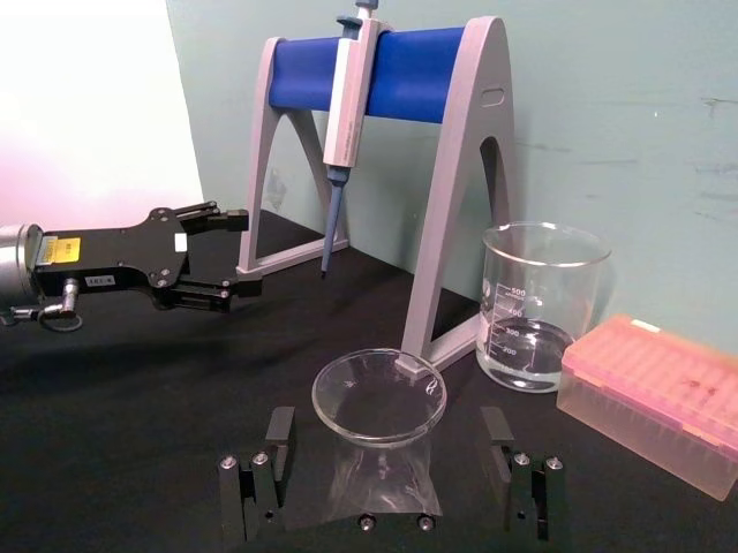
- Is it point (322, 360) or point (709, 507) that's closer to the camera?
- Point (709, 507)
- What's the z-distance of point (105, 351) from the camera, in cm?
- 42.9 cm
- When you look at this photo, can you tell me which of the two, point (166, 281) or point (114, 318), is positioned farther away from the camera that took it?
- Point (114, 318)
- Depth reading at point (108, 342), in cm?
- 44.3 cm
